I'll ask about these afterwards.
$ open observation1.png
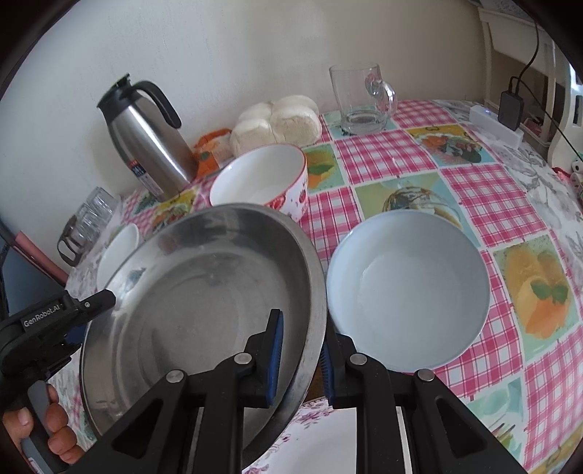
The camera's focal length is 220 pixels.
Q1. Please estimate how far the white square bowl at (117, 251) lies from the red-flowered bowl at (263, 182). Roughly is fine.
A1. 0.26 m.

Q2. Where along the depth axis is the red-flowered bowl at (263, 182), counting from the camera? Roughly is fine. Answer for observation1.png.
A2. 0.29 m.

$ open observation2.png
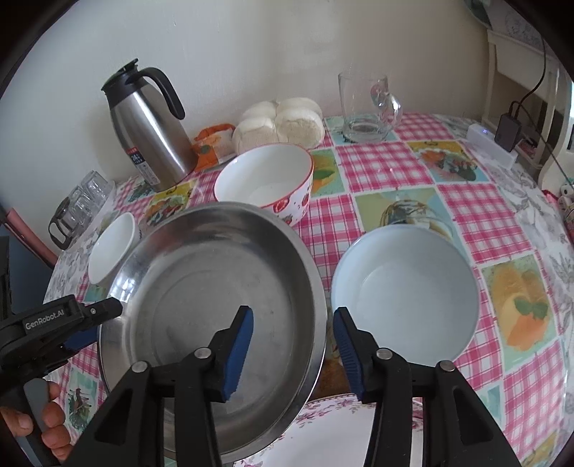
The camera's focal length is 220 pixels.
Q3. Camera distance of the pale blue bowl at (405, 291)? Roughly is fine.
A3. 0.16 m.

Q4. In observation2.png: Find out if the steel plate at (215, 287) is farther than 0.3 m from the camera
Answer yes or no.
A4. No.

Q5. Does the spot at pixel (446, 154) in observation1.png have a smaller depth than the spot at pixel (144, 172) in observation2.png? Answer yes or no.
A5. Yes.

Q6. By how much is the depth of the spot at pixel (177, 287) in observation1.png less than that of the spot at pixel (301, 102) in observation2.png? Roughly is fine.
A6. 0.11 m.

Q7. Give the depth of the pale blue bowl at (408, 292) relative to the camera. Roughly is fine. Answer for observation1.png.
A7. 0.15 m.

